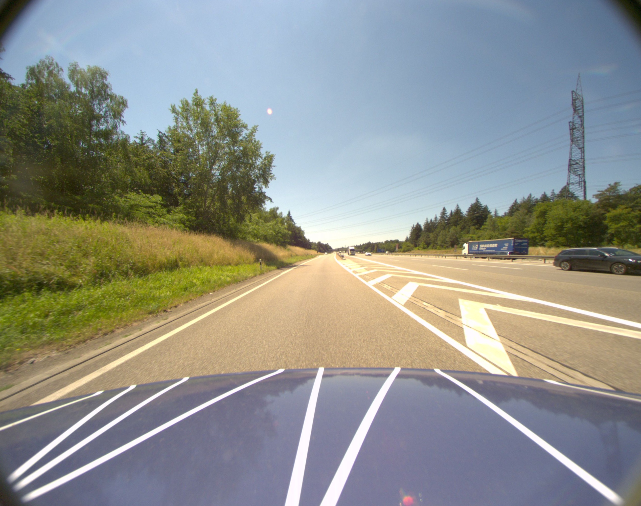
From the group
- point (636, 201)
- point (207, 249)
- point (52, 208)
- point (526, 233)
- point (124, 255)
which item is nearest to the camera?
point (124, 255)

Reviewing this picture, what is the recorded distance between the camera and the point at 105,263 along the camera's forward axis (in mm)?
6833

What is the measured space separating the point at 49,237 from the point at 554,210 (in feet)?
310

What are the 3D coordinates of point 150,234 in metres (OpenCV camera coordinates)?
(-8.67, -1.05, 11.42)

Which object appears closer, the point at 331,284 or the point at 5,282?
the point at 5,282

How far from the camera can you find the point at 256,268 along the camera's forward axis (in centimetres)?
1827

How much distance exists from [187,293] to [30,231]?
4.31 m

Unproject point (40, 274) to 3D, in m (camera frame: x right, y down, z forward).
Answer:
(-6.56, 0.45, 5.25)

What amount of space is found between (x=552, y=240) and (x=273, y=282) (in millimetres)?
79020

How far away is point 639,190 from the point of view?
5621 cm

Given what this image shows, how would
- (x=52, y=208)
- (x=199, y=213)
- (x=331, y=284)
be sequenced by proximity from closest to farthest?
(x=331, y=284) → (x=52, y=208) → (x=199, y=213)

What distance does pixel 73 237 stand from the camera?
24.7 ft

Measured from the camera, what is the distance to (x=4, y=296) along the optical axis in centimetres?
457

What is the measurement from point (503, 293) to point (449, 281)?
363cm

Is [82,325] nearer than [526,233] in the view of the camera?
Yes

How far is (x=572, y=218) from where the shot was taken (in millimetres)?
56782

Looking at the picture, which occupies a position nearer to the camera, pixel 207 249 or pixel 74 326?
pixel 74 326

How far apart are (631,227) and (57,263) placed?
80179 millimetres

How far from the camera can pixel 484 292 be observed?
905 centimetres

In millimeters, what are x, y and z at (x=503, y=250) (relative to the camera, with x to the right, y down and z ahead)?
(34843, -1001, 43235)

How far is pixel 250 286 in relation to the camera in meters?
11.5

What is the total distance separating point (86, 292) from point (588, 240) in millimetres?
92006

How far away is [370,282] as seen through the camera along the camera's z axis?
524 inches
